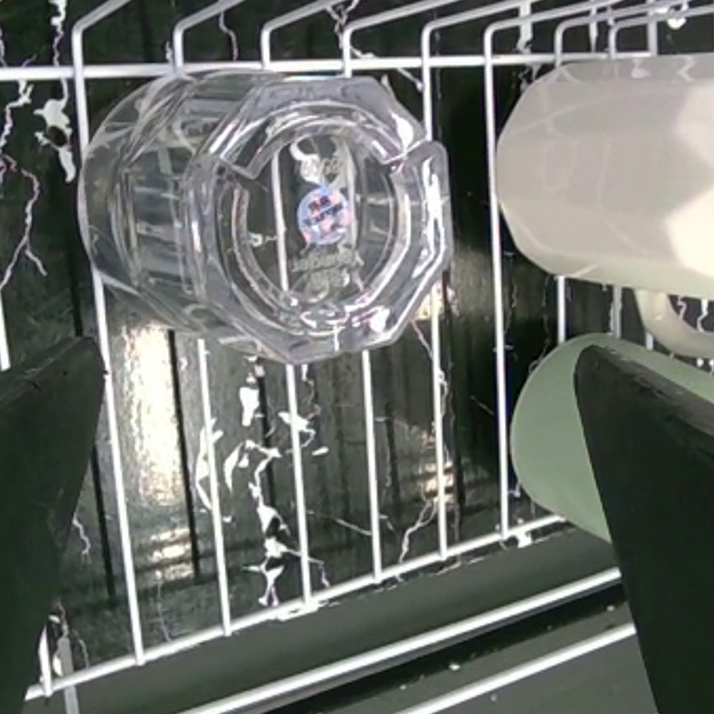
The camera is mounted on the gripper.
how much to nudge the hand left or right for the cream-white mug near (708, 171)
Maybe 10.0 centimeters right.

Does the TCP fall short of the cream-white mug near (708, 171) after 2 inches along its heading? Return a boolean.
True

